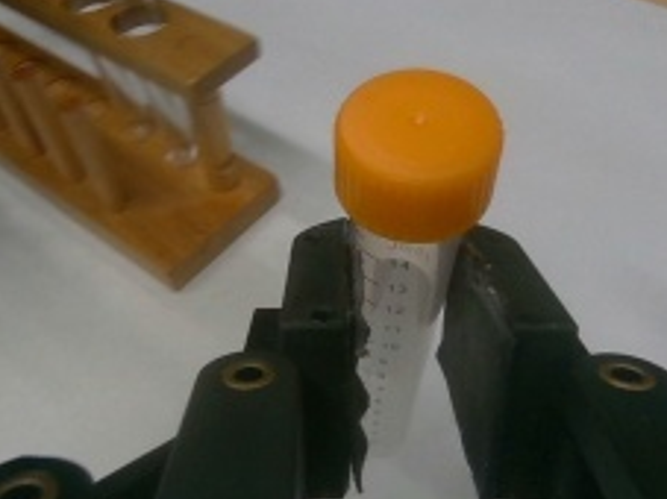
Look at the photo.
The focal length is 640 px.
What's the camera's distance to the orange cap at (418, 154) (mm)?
Looks like 62 millimetres.

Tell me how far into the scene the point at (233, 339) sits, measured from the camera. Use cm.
Depth: 25.1 centimetres.

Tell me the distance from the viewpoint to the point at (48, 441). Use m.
It's 0.227 metres away.

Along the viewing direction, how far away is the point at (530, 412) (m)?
0.077 metres from the camera.

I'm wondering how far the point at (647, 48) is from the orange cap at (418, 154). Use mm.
363 millimetres

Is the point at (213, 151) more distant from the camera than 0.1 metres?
yes

